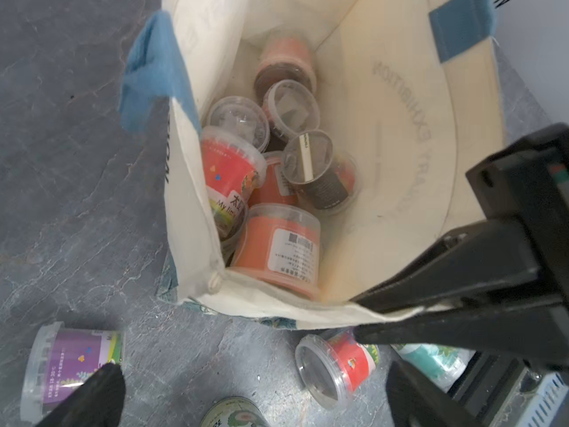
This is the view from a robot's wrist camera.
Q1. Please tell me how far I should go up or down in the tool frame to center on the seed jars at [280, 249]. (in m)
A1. 0.035m down

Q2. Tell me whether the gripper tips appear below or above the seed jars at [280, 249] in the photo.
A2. Below

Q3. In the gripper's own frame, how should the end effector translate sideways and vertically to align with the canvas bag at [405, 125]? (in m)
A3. 0.128m right, 0.034m up

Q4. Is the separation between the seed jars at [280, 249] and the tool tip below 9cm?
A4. No

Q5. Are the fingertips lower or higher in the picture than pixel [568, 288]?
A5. Lower

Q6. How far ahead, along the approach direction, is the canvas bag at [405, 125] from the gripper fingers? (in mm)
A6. Approximately 189mm

